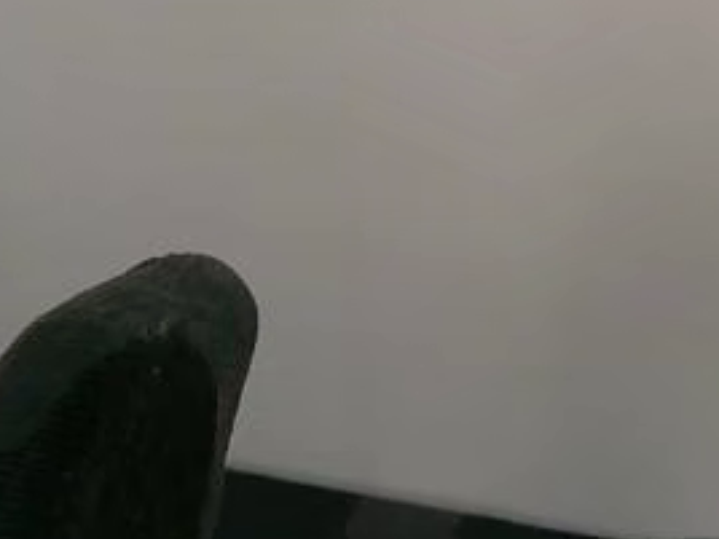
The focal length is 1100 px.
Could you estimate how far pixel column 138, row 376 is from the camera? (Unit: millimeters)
83 millimeters, roughly.

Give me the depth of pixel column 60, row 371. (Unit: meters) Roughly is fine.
Its depth is about 0.08 meters.

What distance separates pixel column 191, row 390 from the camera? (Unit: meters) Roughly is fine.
It's about 0.09 meters away.

